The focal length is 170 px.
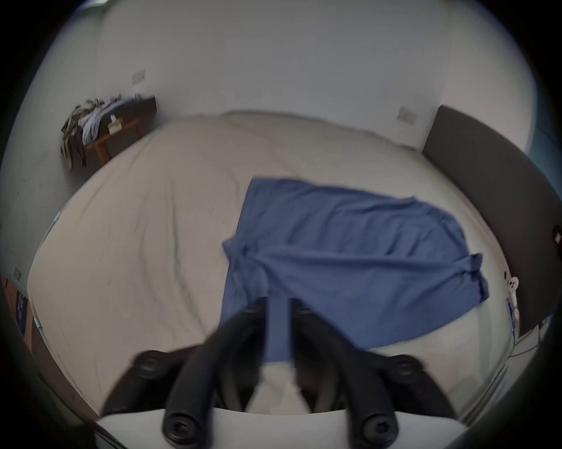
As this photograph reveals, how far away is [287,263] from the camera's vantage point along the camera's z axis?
245 millimetres

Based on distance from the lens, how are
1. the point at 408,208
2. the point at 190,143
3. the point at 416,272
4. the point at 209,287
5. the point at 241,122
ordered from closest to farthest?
the point at 209,287, the point at 416,272, the point at 408,208, the point at 190,143, the point at 241,122

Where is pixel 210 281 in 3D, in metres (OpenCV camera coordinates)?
(-0.101, 0.080, 0.215)

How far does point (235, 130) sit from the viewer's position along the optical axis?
26.41 inches

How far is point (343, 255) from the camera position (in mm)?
260

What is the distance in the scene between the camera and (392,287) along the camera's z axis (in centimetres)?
22.4

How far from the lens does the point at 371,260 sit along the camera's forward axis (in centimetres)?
25.4

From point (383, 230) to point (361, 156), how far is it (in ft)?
1.392

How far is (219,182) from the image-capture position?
1.232ft

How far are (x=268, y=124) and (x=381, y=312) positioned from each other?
906mm

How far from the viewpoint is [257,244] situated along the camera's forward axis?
264mm

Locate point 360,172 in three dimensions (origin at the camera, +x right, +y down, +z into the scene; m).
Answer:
(0.260, -0.173, 0.488)

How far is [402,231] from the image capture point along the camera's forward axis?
31.3 cm

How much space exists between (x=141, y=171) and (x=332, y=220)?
0.598 meters

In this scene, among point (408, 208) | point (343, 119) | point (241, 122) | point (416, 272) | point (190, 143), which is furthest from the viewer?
point (343, 119)

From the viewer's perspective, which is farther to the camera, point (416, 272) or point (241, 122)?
point (241, 122)

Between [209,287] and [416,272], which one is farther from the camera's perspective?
[416,272]

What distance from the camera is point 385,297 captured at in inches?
8.37

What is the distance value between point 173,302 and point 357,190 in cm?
45.2

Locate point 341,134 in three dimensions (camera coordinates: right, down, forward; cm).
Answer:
(33.7, -51.1, 80.1)

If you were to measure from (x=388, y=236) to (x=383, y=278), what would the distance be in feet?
0.338

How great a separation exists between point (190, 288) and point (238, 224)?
5.32 inches

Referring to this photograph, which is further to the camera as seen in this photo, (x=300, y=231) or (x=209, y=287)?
(x=300, y=231)
